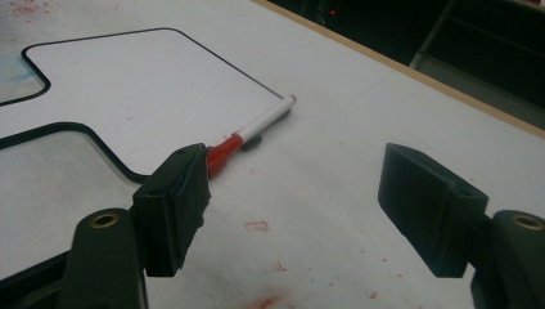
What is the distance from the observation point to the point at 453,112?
1.125ft

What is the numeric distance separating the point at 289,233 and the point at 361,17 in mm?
1859

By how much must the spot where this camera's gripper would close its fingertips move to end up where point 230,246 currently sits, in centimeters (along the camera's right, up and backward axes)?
(-3.2, -4.3, -4.4)

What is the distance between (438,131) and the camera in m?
0.30

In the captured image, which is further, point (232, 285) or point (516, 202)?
point (516, 202)

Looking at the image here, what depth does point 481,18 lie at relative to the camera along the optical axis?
1.25 meters

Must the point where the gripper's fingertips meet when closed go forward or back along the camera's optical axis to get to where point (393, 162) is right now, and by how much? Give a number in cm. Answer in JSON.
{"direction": "back", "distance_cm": 1.8}

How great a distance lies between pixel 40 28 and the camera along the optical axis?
0.28 metres

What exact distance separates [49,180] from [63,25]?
0.746 ft

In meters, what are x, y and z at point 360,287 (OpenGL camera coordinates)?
(0.050, -0.074, -0.154)

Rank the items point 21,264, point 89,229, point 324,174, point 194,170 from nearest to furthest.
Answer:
point 89,229, point 194,170, point 21,264, point 324,174

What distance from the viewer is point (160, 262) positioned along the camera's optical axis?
7.3 cm

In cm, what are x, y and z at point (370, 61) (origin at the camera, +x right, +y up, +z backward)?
(14.7, 13.9, -41.1)

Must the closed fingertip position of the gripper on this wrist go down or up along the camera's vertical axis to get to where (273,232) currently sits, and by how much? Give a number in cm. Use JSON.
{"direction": "down", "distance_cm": 3.8}

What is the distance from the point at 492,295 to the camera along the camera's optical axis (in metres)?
0.06

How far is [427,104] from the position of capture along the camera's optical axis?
0.34m

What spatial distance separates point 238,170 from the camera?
0.655 feet

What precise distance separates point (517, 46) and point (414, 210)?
160.9 cm

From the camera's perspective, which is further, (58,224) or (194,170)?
(58,224)

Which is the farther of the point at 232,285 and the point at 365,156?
the point at 365,156

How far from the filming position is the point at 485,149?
293 millimetres

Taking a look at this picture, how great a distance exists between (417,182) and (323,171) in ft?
0.44

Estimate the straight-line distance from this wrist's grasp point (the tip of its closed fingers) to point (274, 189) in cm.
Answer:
8.3

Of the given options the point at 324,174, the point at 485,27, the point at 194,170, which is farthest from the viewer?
the point at 485,27

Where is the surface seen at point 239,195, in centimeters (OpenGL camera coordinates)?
(-2.1, -2.6, -18.4)

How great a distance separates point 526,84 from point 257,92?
60.70 inches

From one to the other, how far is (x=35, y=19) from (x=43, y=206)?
257 millimetres
